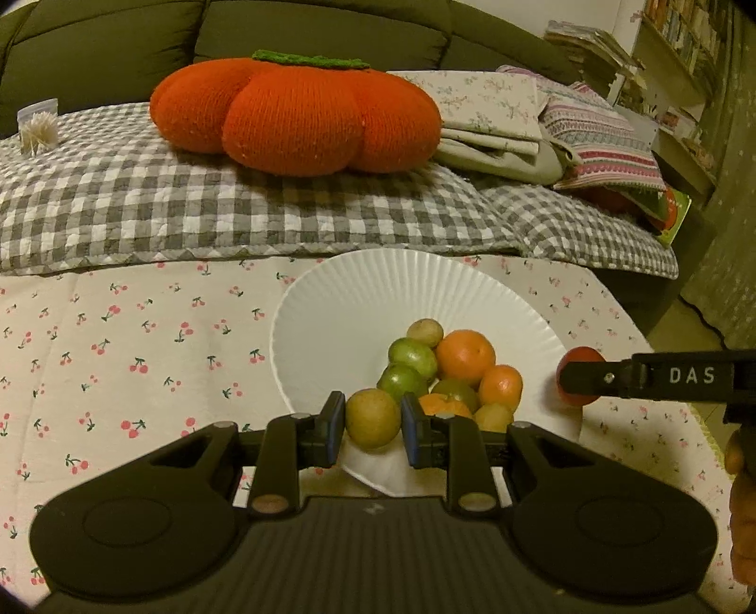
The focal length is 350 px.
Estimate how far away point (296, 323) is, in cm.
21.2
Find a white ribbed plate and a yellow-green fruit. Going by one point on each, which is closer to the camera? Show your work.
White ribbed plate: at (337, 320), depth ≈ 23.7 cm
Yellow-green fruit: at (373, 418), depth ≈ 14.2 cm
Compare the depths: 14.2 < 23.7
Closer: yellow-green fruit
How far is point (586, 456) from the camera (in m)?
0.069
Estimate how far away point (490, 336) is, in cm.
26.9
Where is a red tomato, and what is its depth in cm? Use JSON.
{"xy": [579, 399], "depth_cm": 16.9}
